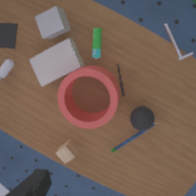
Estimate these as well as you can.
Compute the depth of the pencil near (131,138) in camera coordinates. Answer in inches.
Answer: Roughly 15.9 in.
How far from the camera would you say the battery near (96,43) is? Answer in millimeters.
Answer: Roughly 364 mm.
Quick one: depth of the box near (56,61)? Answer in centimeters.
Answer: Roughly 37.1 cm.
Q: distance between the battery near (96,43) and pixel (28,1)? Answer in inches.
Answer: Roughly 6.2 in.
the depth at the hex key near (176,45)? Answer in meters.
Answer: Roughly 0.350 m.
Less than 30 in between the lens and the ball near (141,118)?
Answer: Yes.
